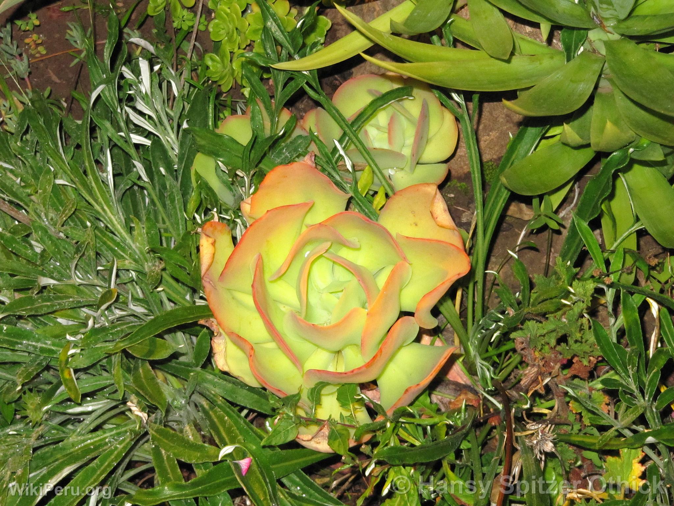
The depth of the thick succulent leaf seen at [480, 71] is 61.3 centimetres.
The fleshy green leaf seen at [560, 88] sits 59.1 centimetres from the camera.
Going straight from the thick succulent leaf seen at [480, 71] to the fleshy green leaf seen at [560, 88] covers 6.3 centimetres.
